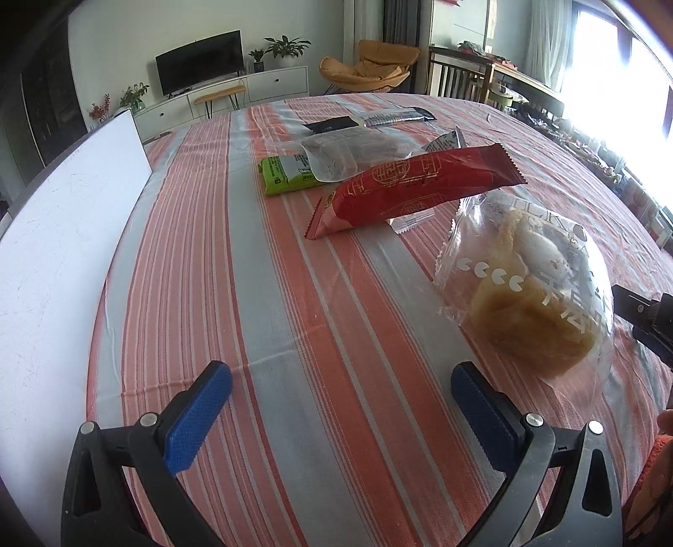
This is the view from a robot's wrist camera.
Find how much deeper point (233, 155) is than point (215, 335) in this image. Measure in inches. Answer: ~4.9 inches.
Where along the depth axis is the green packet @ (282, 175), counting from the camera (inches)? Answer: ~7.4 inches.
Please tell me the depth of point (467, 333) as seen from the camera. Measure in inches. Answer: ~4.8 inches.
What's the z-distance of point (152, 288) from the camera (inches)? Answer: ~5.4 inches.
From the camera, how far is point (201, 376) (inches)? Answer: ~3.5 inches.
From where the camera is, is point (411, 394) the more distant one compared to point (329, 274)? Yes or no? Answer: No.
